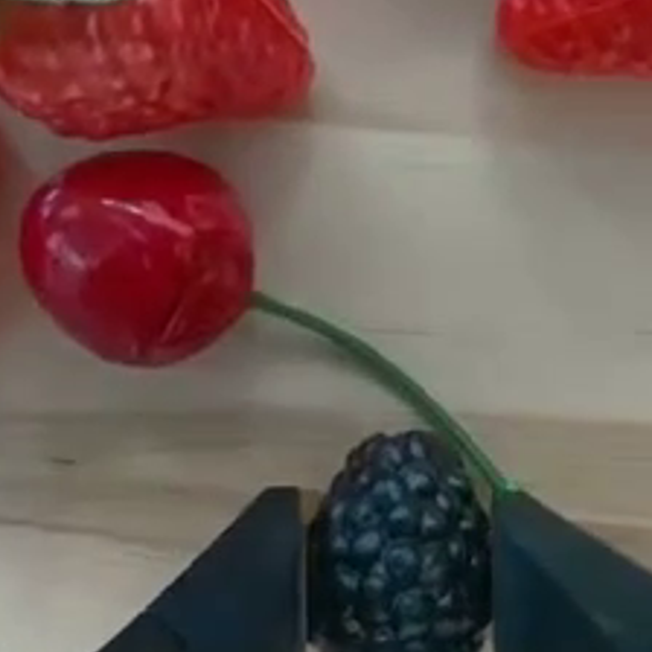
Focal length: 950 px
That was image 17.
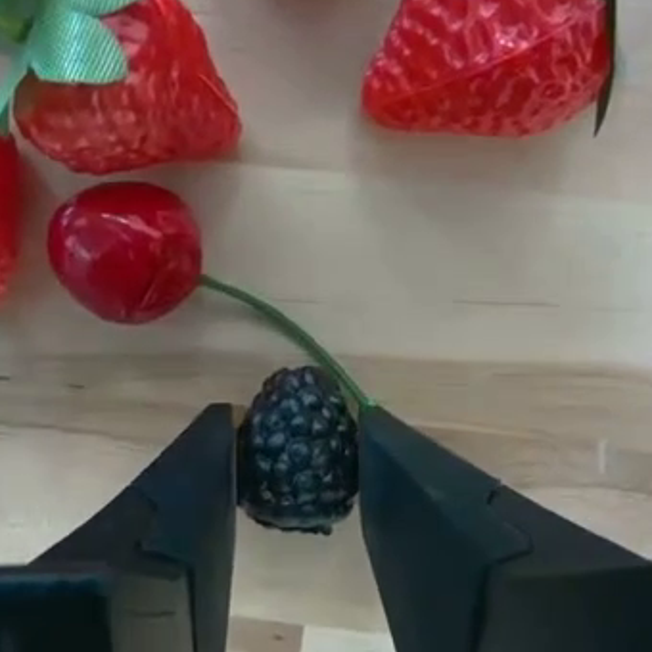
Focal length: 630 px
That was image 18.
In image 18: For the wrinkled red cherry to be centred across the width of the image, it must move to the right.
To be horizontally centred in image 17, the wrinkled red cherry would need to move right.
